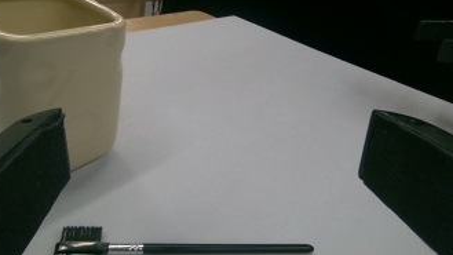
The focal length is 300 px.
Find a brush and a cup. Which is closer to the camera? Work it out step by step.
Brush: at (80, 247), depth: about 17.2 cm
Cup: at (41, 36), depth: about 14.8 cm
Depths: 14.8 < 17.2
Closer to the camera: cup
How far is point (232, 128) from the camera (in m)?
0.307
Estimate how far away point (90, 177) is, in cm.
22.1
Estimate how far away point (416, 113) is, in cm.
41.6
